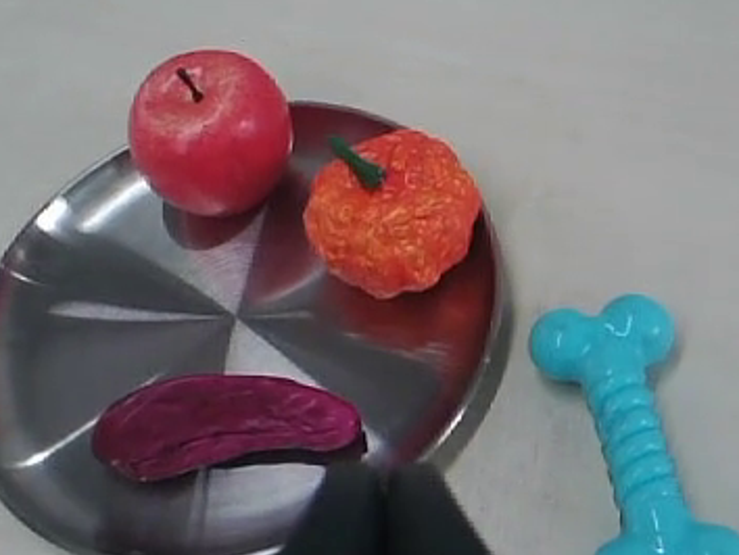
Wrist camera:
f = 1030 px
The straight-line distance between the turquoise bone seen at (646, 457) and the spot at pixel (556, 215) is 14.8 centimeters.
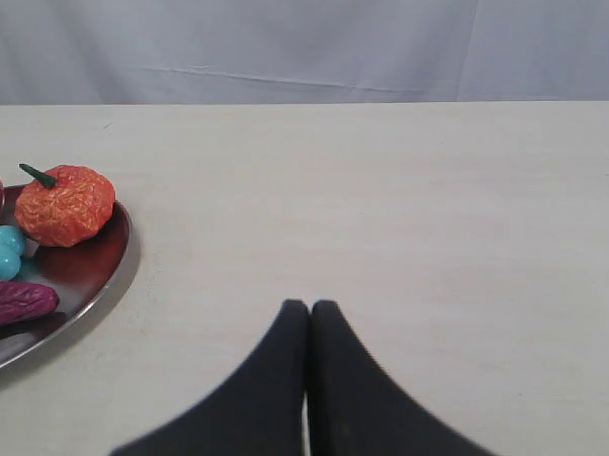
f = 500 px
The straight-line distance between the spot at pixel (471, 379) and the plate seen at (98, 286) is 27.4 centimeters.
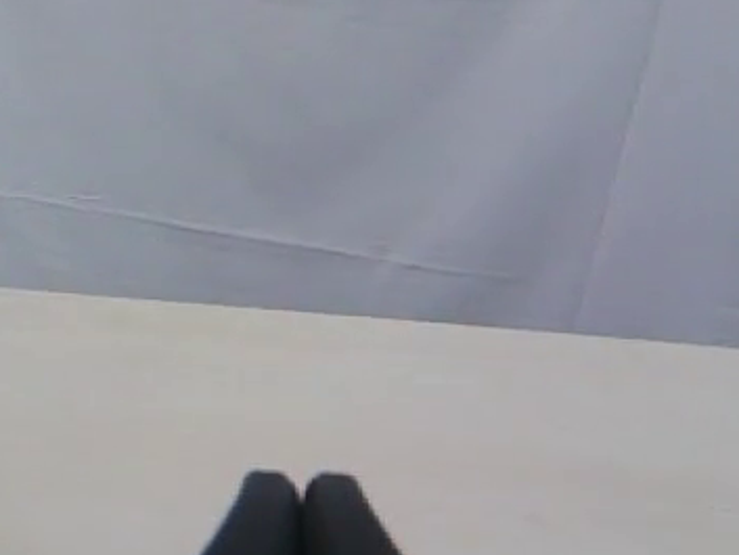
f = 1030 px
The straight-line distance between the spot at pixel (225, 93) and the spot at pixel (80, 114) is 14.0 centimeters.
